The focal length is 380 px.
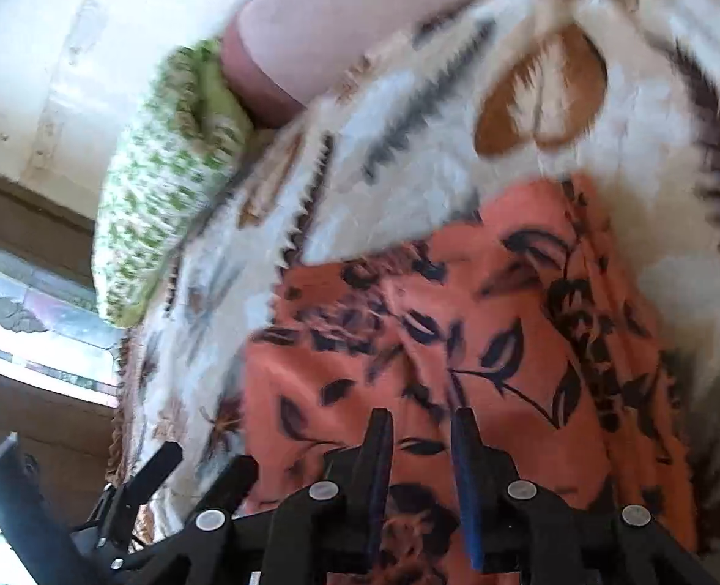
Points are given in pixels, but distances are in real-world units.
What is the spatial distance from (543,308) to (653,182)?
120 millimetres

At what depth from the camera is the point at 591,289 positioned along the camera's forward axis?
138 mm

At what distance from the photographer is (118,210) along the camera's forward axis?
1.922ft

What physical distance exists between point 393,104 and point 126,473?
74.4 cm

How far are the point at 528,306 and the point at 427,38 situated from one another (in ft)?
1.356

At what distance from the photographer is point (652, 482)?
0.090 metres

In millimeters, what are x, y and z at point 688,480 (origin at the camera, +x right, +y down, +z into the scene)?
(120, 70, 87)

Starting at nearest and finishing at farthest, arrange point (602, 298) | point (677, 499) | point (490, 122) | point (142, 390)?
point (677, 499) < point (602, 298) < point (490, 122) < point (142, 390)

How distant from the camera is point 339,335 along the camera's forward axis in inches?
8.49

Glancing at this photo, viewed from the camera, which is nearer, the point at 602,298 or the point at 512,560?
the point at 512,560

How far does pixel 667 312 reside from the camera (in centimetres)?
13.4

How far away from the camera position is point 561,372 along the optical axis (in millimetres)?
121

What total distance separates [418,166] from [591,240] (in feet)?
0.594

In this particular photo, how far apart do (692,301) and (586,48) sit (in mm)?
235

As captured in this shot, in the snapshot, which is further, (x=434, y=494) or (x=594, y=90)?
(x=594, y=90)

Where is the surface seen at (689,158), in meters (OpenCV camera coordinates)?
(0.189, -0.085, 0.148)

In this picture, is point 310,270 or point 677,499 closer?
point 677,499

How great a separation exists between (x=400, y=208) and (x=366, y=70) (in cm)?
28.1

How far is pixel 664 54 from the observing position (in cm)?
17.0

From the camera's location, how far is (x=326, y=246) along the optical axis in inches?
13.71

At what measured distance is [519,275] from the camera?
0.496 feet

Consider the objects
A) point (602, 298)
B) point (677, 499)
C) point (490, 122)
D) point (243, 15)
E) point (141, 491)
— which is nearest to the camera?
point (677, 499)

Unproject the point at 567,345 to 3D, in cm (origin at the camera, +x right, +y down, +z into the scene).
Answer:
(7.9, 2.0, 12.8)
